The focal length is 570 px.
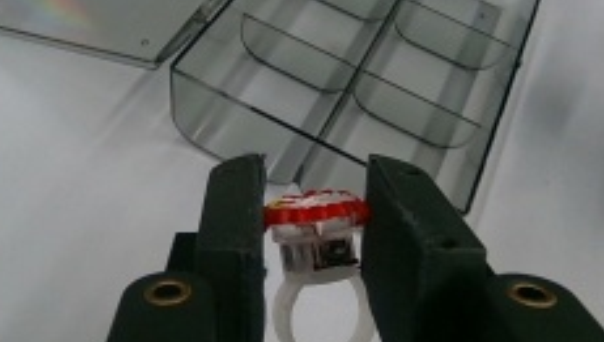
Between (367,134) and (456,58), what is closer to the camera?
(367,134)

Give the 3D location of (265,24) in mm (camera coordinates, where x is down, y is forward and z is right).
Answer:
(-68, 262, -17)

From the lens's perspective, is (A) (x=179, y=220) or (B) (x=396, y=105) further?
(B) (x=396, y=105)

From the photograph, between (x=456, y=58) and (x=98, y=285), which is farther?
(x=456, y=58)

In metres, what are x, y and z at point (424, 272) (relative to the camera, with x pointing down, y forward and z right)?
(0.014, 0.077, 0.016)

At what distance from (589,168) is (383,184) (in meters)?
0.23

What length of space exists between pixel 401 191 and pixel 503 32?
26.4 centimetres

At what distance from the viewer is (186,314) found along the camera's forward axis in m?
0.07

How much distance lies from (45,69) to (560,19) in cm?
28.9

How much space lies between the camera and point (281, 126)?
209 millimetres

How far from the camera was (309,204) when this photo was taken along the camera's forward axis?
9.6 centimetres

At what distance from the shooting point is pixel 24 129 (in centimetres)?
23.6

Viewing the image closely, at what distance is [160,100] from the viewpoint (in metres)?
0.26

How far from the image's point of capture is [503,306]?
70 mm

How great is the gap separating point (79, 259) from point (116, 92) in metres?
0.08

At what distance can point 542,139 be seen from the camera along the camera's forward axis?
294 mm

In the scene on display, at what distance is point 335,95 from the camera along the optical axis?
27.7 cm
